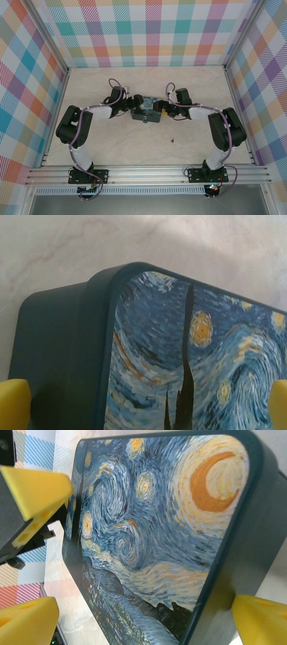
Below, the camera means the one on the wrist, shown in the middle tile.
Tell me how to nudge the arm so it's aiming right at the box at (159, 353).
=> Right 0.003 m and up 0.017 m
